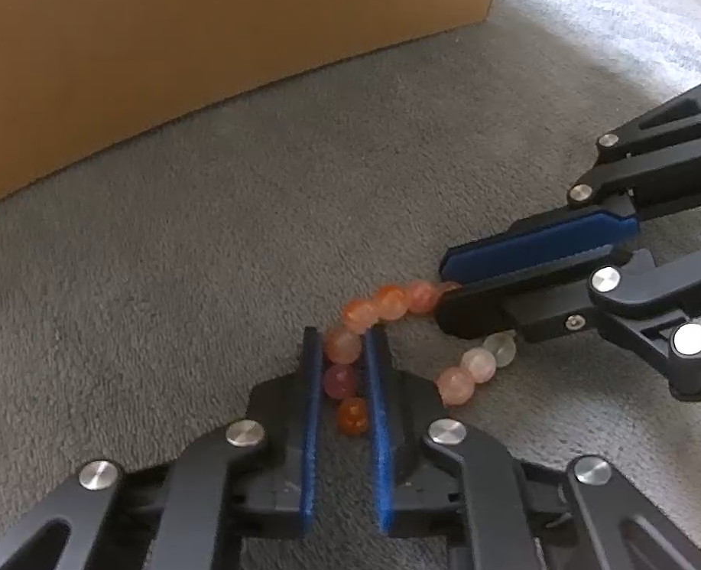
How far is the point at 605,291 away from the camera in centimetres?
8.9

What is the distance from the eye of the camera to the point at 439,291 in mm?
123

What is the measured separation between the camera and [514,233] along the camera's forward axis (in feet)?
0.387

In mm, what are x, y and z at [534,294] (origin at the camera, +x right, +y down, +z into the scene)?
(43, 3, 105)

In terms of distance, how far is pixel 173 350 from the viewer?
112mm

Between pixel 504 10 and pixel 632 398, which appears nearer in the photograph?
pixel 632 398

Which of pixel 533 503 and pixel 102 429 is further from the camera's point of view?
pixel 102 429

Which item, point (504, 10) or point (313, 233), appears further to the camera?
point (504, 10)

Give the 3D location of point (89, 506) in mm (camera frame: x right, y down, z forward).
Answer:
(-39, 35, 58)

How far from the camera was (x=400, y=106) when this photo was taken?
166 millimetres

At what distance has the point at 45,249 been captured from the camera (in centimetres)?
12.2

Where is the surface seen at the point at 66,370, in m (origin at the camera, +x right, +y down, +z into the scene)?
(-0.074, 0.024, 0.106)

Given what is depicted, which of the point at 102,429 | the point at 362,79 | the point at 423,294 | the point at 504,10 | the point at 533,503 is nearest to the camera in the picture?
the point at 533,503

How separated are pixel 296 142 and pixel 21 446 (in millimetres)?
126

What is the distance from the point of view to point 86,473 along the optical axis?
65 millimetres

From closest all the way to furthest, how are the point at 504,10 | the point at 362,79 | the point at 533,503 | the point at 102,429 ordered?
the point at 533,503 → the point at 102,429 → the point at 362,79 → the point at 504,10

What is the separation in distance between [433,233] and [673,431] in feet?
0.309

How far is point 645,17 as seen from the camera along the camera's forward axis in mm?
234

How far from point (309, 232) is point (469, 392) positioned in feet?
0.206

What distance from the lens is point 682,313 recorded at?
0.078 metres

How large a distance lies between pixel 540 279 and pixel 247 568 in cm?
9.3

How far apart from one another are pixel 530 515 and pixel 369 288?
0.075 m

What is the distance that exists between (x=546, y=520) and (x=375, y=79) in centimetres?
16.2
